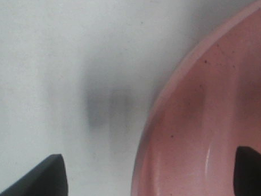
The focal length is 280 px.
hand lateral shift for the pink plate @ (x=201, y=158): 3.3 cm to the right
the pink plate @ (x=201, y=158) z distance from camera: 16.0 cm
